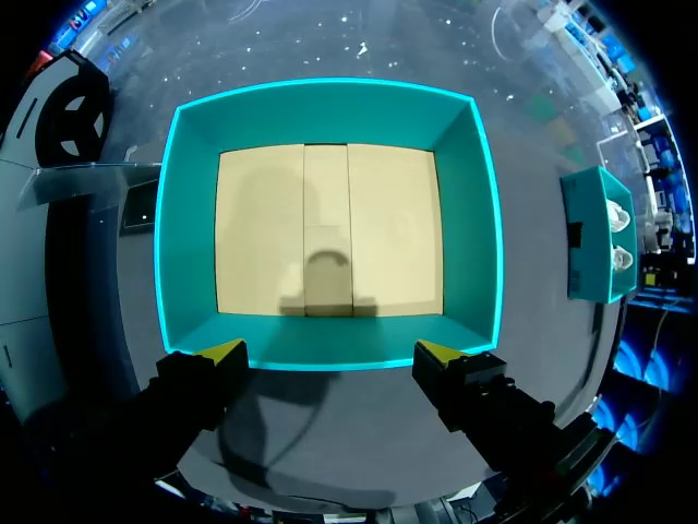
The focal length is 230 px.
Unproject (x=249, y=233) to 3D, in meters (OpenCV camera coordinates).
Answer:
(-0.135, -0.040, 0.326)

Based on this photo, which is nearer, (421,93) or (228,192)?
(421,93)

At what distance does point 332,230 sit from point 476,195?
202 millimetres

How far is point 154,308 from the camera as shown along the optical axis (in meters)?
0.329

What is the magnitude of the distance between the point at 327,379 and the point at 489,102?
65.2 cm

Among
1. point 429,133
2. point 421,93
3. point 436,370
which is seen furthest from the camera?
point 429,133

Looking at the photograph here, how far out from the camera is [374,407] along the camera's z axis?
1.118ft

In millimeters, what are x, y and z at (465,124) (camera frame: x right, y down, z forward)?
(159, -171, 224)

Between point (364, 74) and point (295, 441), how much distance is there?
716 millimetres

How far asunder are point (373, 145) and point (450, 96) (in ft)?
0.502

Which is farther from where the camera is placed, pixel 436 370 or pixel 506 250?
pixel 506 250

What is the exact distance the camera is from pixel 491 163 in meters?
0.201

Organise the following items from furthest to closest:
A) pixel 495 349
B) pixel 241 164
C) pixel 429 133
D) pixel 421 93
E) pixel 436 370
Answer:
pixel 495 349 → pixel 241 164 → pixel 429 133 → pixel 421 93 → pixel 436 370

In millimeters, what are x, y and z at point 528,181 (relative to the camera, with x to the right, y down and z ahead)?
(401, -166, 346)

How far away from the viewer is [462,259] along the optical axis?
277 millimetres

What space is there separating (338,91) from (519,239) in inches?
15.91

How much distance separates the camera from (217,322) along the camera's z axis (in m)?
0.284

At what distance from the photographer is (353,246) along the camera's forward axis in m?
0.331

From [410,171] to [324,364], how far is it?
298 mm

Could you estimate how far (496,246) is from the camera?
202 mm

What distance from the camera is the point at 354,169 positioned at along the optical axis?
0.329m

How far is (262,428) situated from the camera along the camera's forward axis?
336 millimetres

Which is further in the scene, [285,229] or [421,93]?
[285,229]
